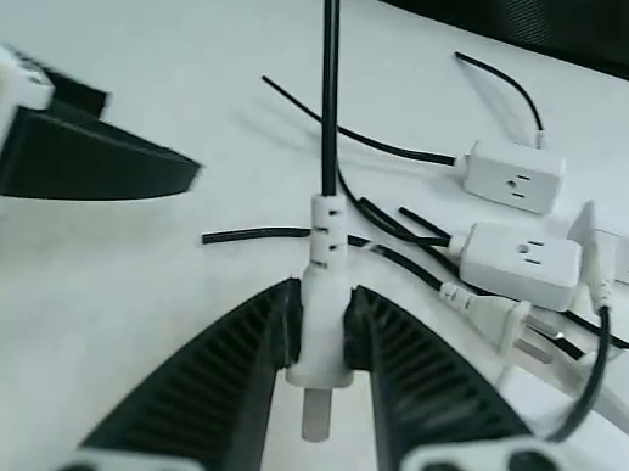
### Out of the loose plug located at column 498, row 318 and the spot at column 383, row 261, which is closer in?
Comparing the loose plug located at column 498, row 318 with the spot at column 383, row 261, the nearer to the camera is the loose plug located at column 498, row 318.

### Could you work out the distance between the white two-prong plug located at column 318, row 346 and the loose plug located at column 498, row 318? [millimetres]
The estimated distance from the loose plug located at column 498, row 318 to the white two-prong plug located at column 318, row 346 is 129 mm.

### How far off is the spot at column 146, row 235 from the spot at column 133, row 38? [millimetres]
The distance from the spot at column 133, row 38 to the spot at column 146, row 235 is 234 mm.

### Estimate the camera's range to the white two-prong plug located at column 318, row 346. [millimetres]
The white two-prong plug located at column 318, row 346 sits 129 mm from the camera.

